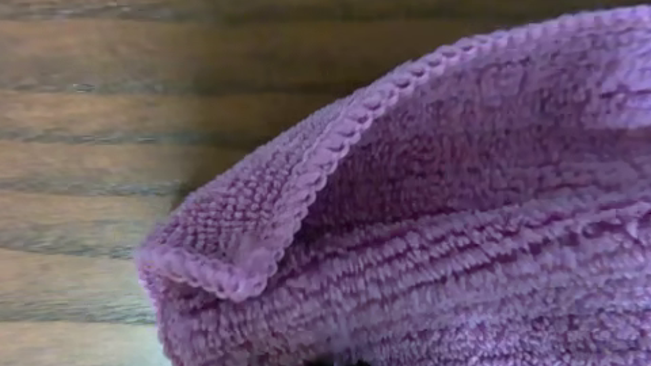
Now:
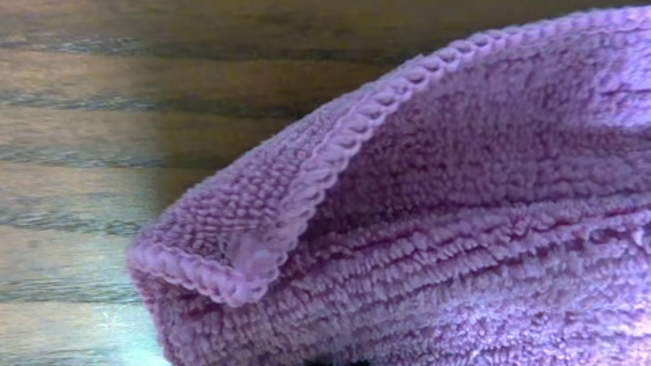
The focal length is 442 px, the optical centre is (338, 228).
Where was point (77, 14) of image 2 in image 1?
[81, 57]
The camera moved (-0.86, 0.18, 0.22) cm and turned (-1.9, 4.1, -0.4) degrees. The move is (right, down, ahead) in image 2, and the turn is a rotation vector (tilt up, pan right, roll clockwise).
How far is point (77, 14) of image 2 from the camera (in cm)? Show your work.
Same point in image 1: (81, 57)
Lens distortion: small
With the camera's turn undone = (81, 57) rotated by (1.9, -4.1, 0.4) degrees = (34, 29)
Parallax in x = 34 - 77 = -43 px
Pixels from centre = 34 - 338 = -304 px
Depth = (focal length × move right - pixels from centre × move ahead) / parallax = (442 × (-0.86) - (-304) × 0.22) / (-43) = (-380.12 - (-66.88)) / (-43) = -313.24 / (-43) = 7.3 cm
